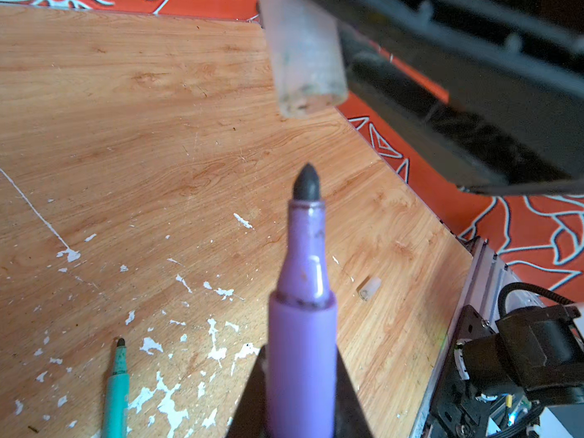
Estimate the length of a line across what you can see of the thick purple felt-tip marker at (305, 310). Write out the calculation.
Physical span ≈ 1.4 cm
Endpoints: (268, 309), (337, 311)
Span in pixels = sqrt((337 - 268)^2 + (311 - 309)^2) = 69 px
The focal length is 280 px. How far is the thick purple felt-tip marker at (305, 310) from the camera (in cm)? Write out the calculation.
Depth = focal length * physical span / span in pixels = 280 * 1.4 / 69 = 5.7 cm
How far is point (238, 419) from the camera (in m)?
0.062
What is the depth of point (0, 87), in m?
0.313
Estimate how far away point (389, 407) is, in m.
0.312
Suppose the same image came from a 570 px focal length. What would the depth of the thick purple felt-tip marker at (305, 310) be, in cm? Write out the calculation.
Depth = focal length * physical span / span in pixels = 570 * 1.4 / 69 = 11.6 cm
